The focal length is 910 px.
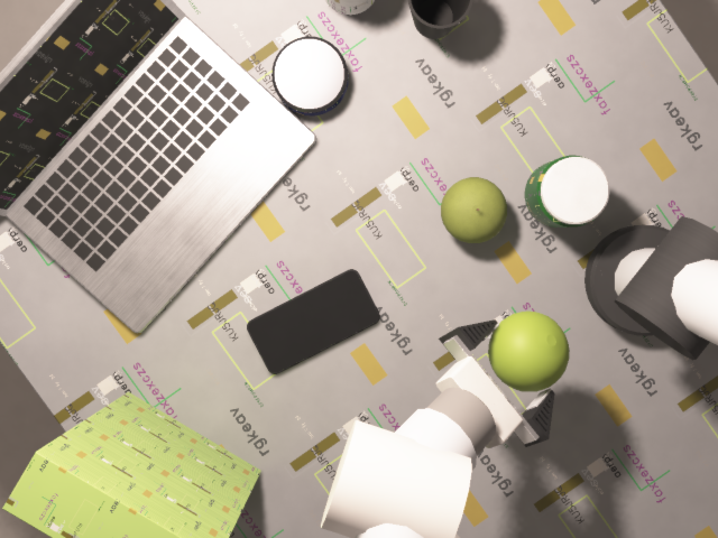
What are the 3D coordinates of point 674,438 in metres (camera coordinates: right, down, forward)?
(0.370, 0.199, 1.062)

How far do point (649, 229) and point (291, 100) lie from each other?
1.396ft

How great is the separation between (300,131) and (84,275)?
0.297 m

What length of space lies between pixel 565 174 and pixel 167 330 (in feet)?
1.591

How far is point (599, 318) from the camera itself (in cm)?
105.7

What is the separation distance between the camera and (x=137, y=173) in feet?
3.439

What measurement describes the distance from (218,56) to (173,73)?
0.054 meters

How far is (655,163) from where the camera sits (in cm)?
104.9

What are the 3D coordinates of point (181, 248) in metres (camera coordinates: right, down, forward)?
(-0.204, -0.024, 1.052)

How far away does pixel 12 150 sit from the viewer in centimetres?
96.4

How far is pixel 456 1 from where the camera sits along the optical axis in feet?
3.318

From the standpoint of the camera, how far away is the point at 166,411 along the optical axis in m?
1.072

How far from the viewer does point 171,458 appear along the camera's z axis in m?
0.944

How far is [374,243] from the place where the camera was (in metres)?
1.059

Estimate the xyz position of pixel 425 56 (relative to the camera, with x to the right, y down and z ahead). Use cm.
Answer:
(7.7, -24.4, 104.9)

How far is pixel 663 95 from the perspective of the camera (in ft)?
3.429
